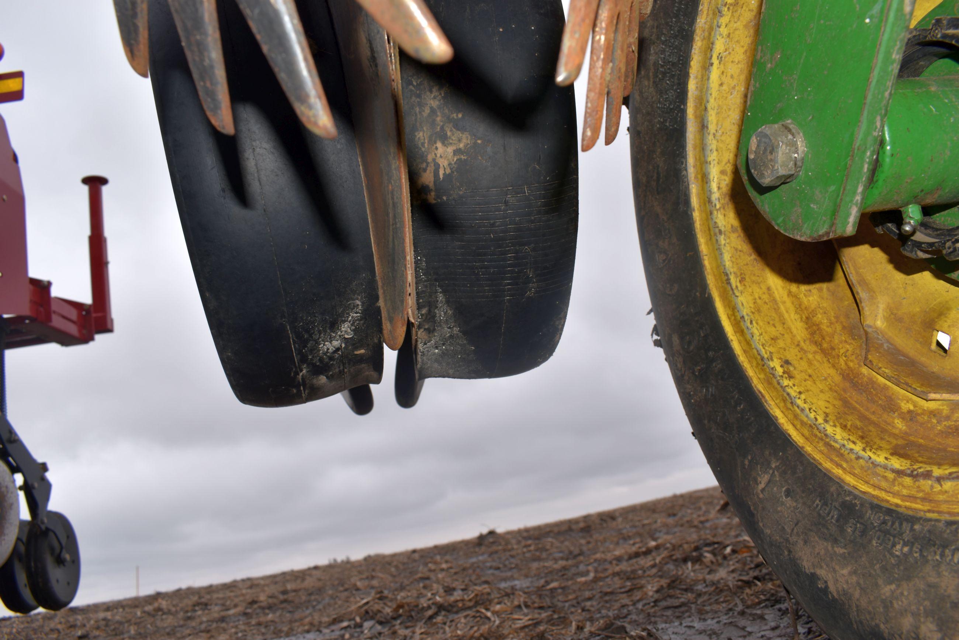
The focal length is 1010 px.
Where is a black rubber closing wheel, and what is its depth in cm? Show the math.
Location: (53, 564)
Endpoints: (51, 512), (54, 610)
Span in the image = sqrt((54 - 51)^2 + (610 - 512)^2) = 98 px
Actual span ≈ 26.4 cm
Distance from the camera = focal length * actual span / span in the image = 1010 * 26.4 / 98 = 272.1 cm
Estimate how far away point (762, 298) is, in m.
1.31
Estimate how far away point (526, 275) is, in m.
1.52
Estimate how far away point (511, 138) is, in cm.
144.5
